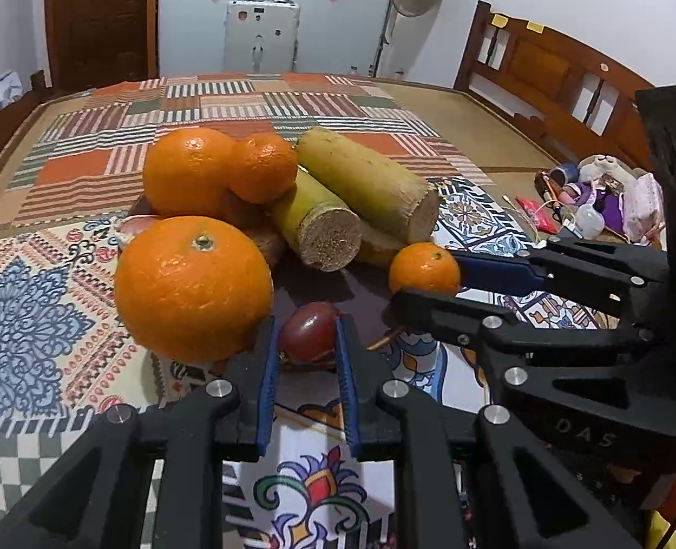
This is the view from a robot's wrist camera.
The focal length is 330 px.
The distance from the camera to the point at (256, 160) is 15 centimeters.
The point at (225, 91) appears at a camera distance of 88 centimeters.
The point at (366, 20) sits 169 centimeters from the camera.
